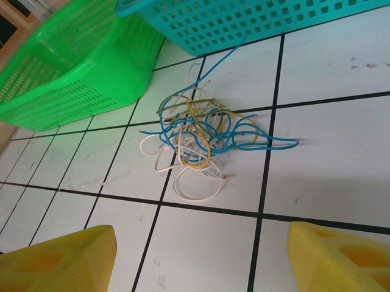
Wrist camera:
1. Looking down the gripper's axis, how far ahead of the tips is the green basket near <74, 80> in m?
About 0.201 metres.
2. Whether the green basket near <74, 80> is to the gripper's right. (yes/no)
No.
